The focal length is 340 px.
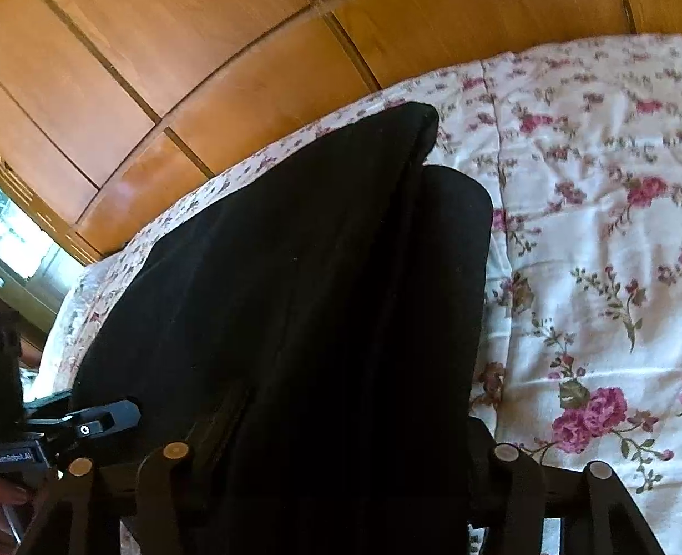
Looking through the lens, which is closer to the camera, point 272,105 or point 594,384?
point 594,384

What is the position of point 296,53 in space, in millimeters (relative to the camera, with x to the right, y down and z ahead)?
(-64, -322, 412)

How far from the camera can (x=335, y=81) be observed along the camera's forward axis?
43.8cm

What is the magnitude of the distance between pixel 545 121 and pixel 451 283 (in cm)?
17.6

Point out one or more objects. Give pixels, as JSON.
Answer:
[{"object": "bedspread", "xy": [647, 267]}, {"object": "pants", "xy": [319, 294]}]

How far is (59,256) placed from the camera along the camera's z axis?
2.686m

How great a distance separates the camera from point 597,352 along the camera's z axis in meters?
0.100

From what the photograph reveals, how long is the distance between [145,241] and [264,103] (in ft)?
1.220

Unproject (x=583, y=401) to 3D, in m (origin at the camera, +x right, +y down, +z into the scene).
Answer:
(0.087, 0.043, 0.093)

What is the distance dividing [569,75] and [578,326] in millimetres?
255

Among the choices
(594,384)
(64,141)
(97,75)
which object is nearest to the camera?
(594,384)

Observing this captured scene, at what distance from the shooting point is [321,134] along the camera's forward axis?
403 millimetres

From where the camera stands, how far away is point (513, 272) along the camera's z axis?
0.478ft

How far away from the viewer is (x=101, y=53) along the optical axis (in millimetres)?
415

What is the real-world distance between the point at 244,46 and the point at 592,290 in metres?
0.521

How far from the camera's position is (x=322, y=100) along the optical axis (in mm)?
468

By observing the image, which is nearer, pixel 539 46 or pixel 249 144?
pixel 539 46

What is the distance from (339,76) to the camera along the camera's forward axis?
16.96 inches
